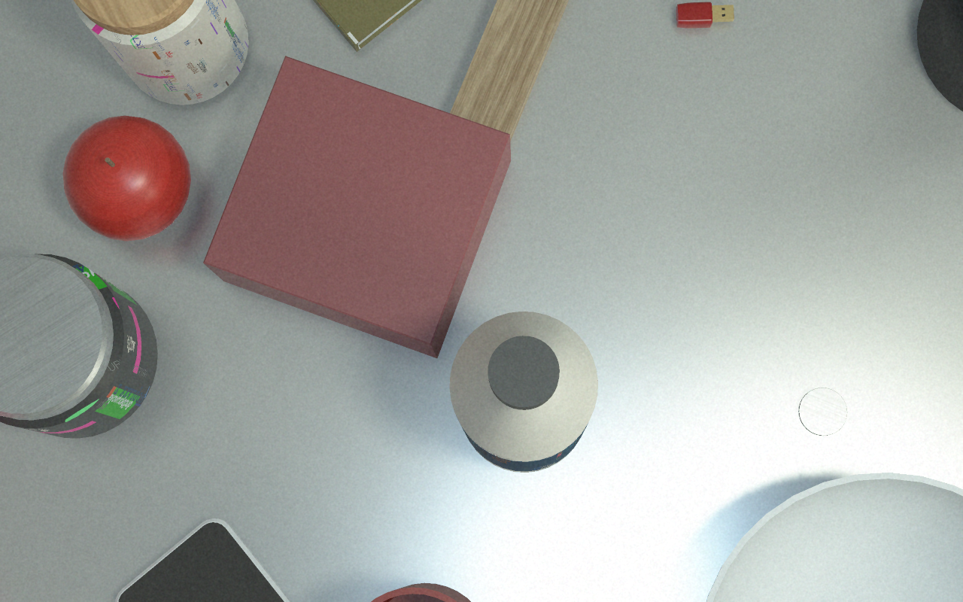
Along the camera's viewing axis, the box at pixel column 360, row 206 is 798 millimeters out.
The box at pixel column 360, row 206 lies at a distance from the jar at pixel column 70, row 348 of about 159 millimeters.
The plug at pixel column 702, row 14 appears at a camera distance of 858 millimeters.
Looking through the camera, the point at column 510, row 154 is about 842 millimeters away.
